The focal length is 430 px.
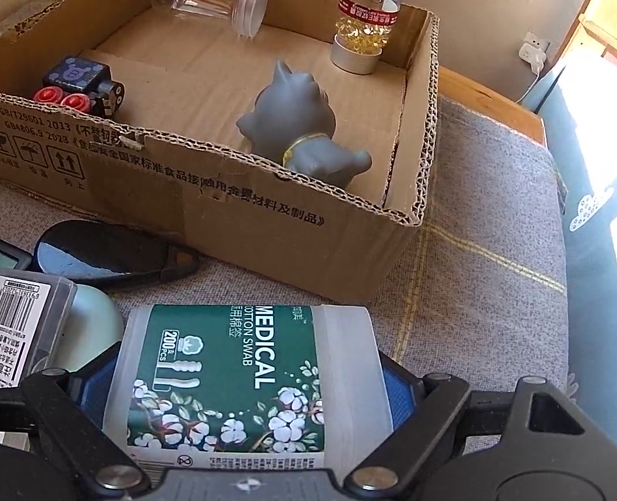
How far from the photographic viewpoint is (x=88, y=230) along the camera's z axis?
20.5 centimetres

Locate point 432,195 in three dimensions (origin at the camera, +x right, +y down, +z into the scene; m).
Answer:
(0.086, -0.038, 0.290)

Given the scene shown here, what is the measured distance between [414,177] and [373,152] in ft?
0.28

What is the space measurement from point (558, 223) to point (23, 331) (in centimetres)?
36.4

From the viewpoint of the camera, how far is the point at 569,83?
96.1 cm

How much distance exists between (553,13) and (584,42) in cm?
21.0

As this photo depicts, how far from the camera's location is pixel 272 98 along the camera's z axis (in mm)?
217

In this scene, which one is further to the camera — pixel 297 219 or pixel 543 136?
pixel 543 136

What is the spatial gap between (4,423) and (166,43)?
31.4 centimetres

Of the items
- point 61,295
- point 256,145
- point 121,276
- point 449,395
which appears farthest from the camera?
point 256,145

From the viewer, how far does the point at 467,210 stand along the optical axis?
291 millimetres

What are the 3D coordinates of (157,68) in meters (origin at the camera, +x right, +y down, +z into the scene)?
(-0.103, -0.129, 0.274)

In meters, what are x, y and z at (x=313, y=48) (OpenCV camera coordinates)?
(0.008, -0.172, 0.342)

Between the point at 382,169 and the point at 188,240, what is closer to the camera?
the point at 188,240

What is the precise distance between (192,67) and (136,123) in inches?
3.11

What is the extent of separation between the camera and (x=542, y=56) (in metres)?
1.16

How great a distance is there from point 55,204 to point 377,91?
0.806 feet

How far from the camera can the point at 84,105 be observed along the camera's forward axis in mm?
207

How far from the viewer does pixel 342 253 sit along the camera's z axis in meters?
0.19

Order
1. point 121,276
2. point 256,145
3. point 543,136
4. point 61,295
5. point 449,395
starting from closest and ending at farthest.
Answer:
point 449,395 → point 61,295 → point 121,276 → point 256,145 → point 543,136

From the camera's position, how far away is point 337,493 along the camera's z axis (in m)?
0.06

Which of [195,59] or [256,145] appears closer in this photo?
[256,145]

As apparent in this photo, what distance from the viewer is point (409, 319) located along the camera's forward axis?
233mm
